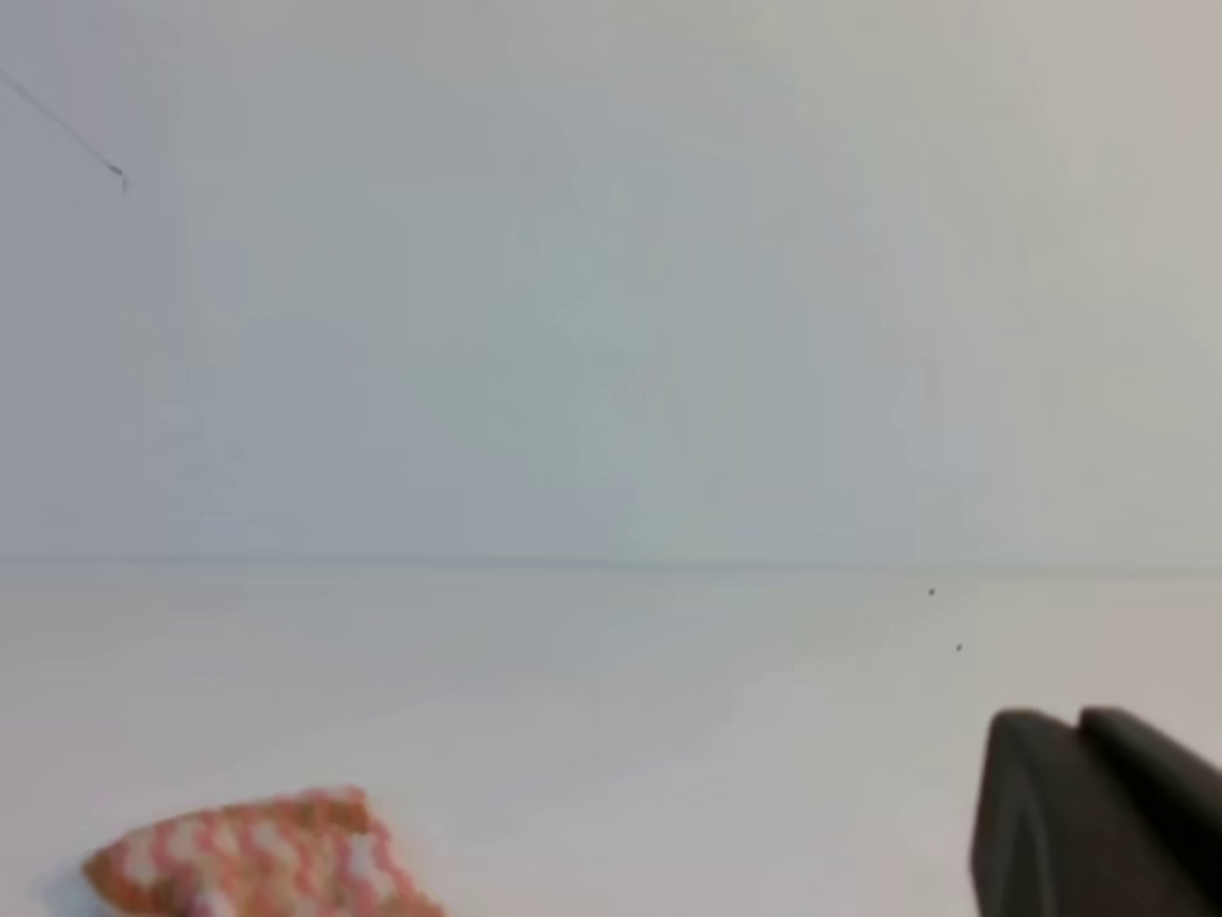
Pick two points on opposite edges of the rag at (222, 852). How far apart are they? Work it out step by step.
True size ≈ 9.9 cm
Edges: (94, 852), (396, 852)
Size in the image = 396 - 94 = 302 px
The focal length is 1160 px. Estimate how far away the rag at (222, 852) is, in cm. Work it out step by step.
Depth = focal length · true size / size in the image = 1160 · 9.9 / 302 = 38.0 cm
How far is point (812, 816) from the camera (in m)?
0.44
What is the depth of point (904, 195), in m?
0.63
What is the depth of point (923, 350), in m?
0.65
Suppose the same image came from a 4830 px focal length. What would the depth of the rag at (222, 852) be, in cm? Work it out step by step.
Depth = focal length · true size / size in the image = 4830 · 9.9 / 302 = 158.3 cm
